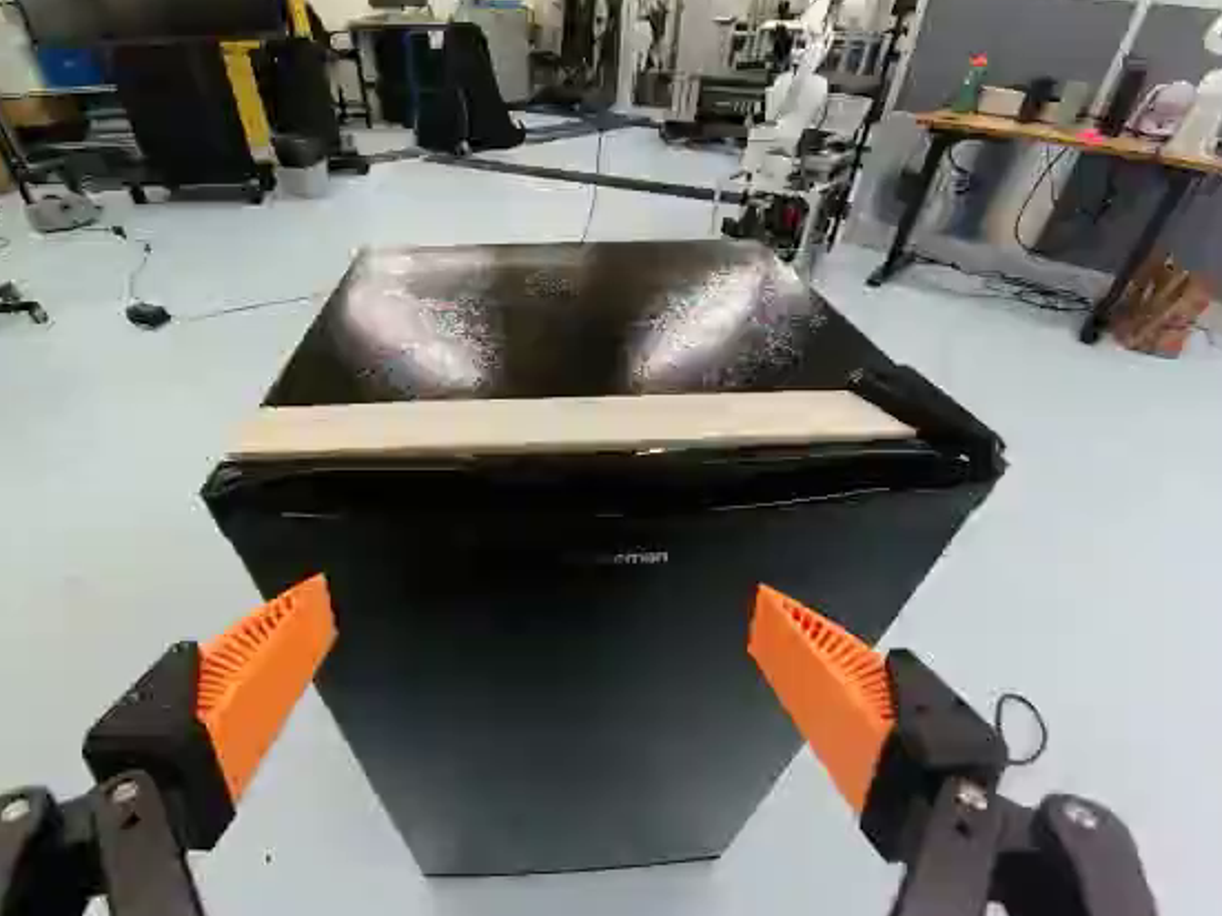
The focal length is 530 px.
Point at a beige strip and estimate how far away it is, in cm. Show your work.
Location: (788, 418)
Edges: (240, 433), (887, 416)
Span in pixels = sqrt((887 - 240)^2 + (433 - 416)^2) = 647 px
Actual span: about 43.3 cm
Depth = focal length * actual span / span in pixels = 530 * 43.3 / 647 = 35.5 cm
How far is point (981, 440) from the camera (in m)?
0.325
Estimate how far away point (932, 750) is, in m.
0.106
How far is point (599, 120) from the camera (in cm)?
608.9
